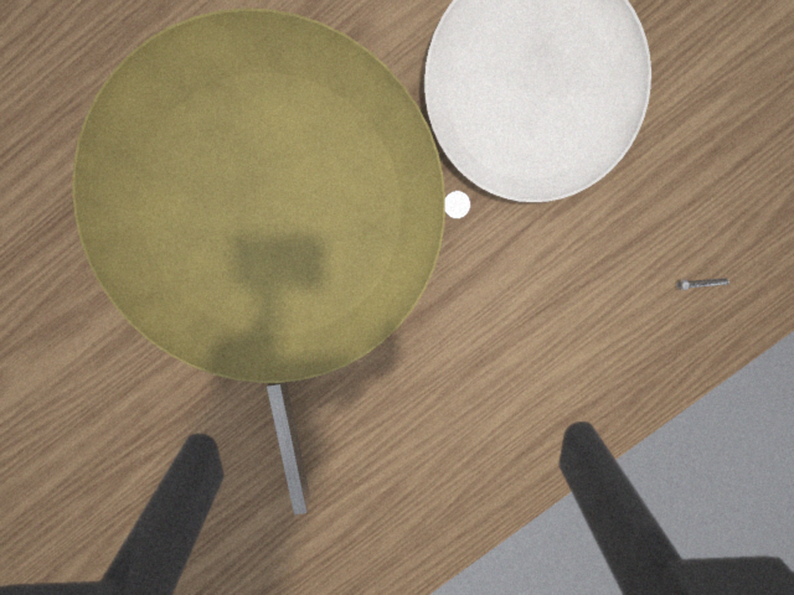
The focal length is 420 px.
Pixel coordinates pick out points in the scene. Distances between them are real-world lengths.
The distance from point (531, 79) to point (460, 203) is 10.6 centimetres.
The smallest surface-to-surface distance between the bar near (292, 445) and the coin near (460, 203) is 18.6 centimetres.
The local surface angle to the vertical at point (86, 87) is 90°.
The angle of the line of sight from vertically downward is 10°.
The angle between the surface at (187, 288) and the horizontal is 0°.
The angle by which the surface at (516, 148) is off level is 0°.
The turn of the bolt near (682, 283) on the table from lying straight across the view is 4°.
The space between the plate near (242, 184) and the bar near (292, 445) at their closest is 0.9 centimetres.
